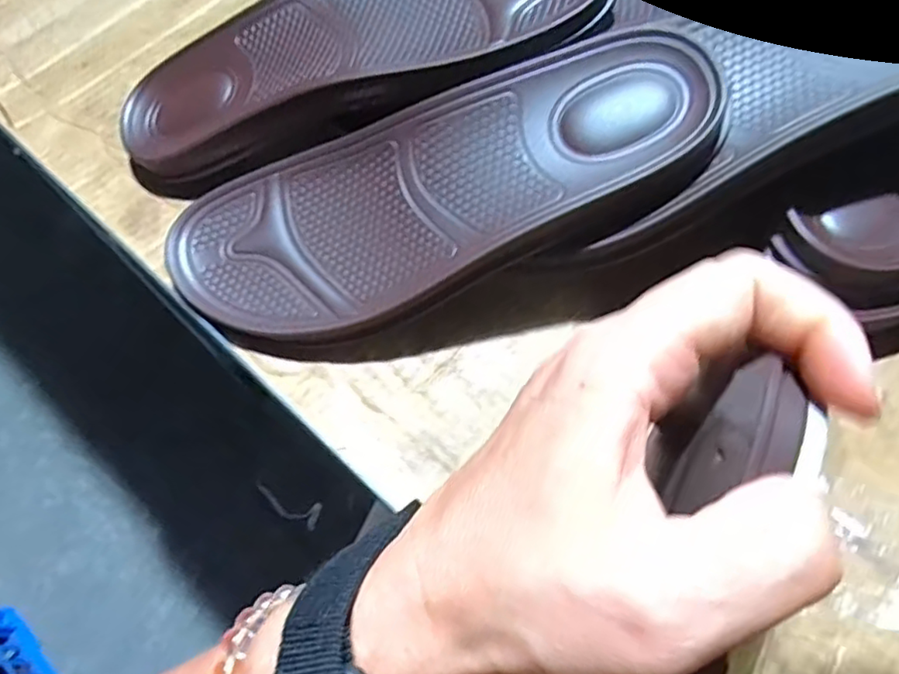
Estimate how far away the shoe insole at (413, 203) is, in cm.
30.2
